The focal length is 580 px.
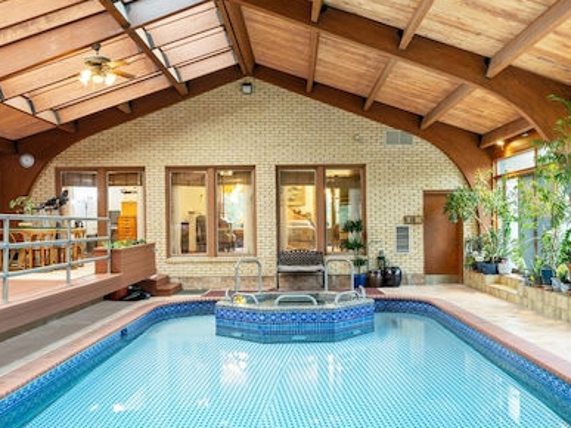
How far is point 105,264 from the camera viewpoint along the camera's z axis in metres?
8.77

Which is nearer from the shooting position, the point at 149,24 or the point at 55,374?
the point at 55,374

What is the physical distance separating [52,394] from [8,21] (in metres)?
4.28

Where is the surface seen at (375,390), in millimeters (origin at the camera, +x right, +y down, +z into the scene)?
(783, 1531, 4972)

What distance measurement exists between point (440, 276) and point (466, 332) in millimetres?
4808

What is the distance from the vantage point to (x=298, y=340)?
736 centimetres

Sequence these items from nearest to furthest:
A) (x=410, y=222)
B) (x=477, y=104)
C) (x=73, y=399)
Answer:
(x=73, y=399) < (x=477, y=104) < (x=410, y=222)

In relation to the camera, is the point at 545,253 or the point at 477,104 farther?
the point at 477,104

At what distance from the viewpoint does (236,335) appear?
7.57 m

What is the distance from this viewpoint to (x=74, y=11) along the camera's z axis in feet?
23.5

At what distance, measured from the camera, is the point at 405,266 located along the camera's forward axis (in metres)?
11.7

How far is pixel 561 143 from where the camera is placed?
6.90 metres

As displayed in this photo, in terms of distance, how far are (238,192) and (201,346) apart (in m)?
5.32

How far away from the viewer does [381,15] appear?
738cm

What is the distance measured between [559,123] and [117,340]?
19.5ft

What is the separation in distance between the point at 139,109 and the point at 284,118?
9.54 ft

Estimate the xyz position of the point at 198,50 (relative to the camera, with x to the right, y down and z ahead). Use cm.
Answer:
(-150, -282, 1016)

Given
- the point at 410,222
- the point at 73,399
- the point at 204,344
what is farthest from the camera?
the point at 410,222

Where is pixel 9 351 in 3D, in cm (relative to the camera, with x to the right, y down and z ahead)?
(-266, 133, 565)

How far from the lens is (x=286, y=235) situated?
11873 millimetres

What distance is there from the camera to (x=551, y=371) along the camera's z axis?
4.63 metres

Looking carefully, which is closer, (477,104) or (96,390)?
(96,390)

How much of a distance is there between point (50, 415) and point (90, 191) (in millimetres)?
8176
